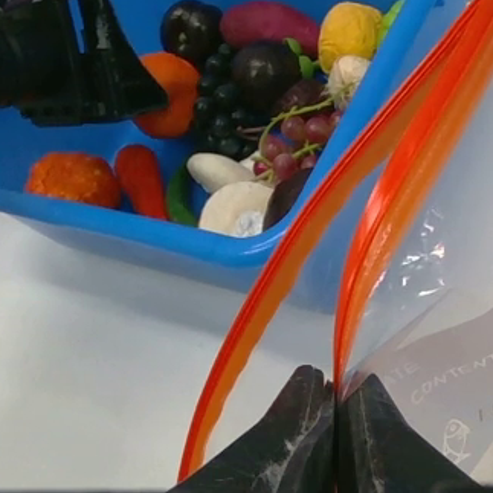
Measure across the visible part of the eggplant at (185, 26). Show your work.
True span: about 5.8 cm
Edges: (164, 15), (221, 45)
Apparent span = sqrt((221 - 164)^2 + (45 - 15)^2) = 64 px
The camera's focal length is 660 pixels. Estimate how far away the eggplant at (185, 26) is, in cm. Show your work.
Distance = focal length * true span / apparent span = 660 * 5.8 / 64 = 59.8 cm
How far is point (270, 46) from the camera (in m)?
0.542
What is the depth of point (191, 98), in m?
0.557
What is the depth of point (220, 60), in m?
0.577
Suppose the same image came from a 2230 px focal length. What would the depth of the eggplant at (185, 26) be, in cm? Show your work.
Distance = focal length * true span / apparent span = 2230 * 5.8 / 64 = 202.1 cm
